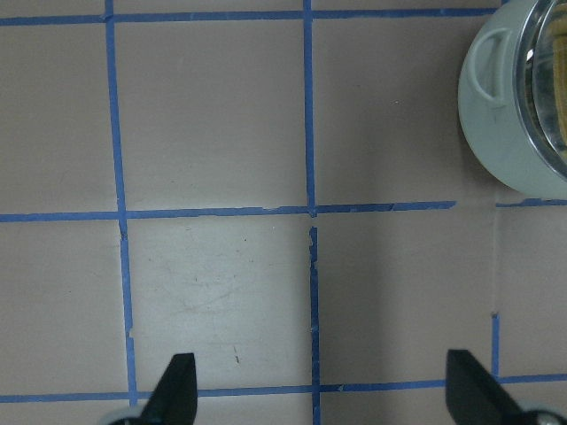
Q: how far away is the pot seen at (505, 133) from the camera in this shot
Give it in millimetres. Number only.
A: 415
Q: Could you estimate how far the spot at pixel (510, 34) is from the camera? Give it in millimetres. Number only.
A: 384
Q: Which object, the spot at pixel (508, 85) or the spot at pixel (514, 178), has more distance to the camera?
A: spot at pixel (514, 178)
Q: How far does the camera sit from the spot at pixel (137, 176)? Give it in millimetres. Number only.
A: 511
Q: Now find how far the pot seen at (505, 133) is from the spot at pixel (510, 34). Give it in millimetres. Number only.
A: 94
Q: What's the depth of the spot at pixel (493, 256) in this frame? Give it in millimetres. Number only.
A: 532
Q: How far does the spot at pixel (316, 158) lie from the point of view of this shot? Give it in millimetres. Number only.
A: 515
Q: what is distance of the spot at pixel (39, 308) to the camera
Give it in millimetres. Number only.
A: 523
